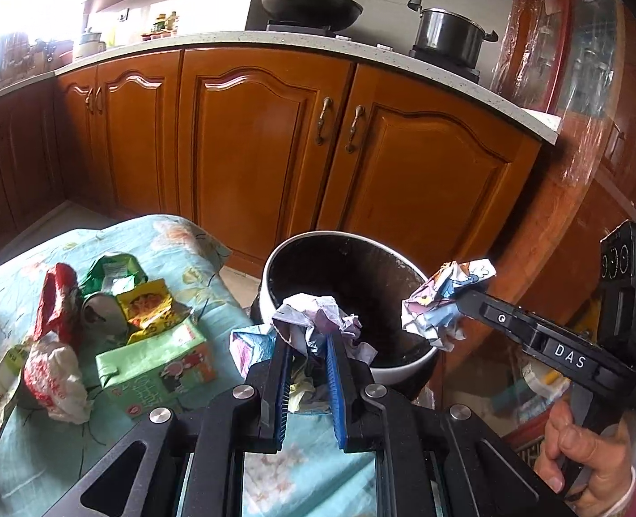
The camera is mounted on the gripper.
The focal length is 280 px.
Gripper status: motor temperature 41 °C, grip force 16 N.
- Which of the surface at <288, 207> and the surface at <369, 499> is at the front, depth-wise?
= surface at <369, 499>
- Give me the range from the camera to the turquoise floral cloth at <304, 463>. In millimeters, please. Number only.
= 167
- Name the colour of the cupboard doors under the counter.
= The cupboard doors are a warm orange-brown.
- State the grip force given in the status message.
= 16 N
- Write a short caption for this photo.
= Grippers hold crumpled paper near an open bin in a kitchen, with assorted packaging on a floral cloth.
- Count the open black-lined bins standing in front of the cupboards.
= There is one open bin in front of the cupboards.
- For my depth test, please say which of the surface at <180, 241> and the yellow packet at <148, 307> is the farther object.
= surface at <180, 241>
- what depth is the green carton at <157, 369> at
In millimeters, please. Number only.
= 155
